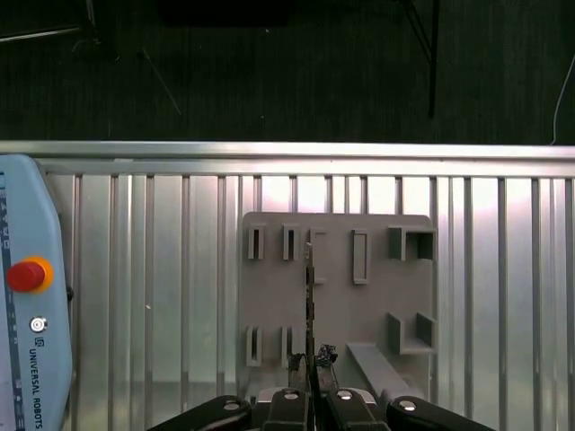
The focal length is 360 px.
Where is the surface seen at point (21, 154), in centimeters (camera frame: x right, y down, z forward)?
(-27.2, -6.6, 35.8)

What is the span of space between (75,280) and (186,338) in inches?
5.44

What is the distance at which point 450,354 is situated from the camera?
39.6cm

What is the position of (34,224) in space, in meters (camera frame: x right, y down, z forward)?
(-0.253, 0.006, 0.352)

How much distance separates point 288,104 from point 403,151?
88.5 cm

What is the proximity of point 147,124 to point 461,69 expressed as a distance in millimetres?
1112

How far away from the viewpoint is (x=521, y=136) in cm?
124.0

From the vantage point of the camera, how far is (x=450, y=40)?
1250 mm

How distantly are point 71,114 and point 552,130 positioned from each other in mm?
1684

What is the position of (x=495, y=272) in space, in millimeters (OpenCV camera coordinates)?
(236, 61, 400)

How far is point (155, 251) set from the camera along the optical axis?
1.285ft

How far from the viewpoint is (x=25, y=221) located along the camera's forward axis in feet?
1.15

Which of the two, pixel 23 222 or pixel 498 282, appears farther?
pixel 498 282

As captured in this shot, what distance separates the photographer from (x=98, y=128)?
3.968 feet

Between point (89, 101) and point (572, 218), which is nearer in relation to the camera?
point (572, 218)

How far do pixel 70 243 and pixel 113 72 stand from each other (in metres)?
1.04

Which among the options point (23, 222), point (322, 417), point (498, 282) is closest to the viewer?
point (322, 417)

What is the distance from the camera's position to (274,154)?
398 millimetres

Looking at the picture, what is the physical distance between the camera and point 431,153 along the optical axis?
0.40 meters

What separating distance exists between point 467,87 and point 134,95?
3.809ft

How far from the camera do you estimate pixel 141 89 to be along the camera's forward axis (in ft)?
3.97

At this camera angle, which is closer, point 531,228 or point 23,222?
point 23,222

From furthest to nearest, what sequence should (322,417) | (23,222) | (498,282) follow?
(498,282), (23,222), (322,417)
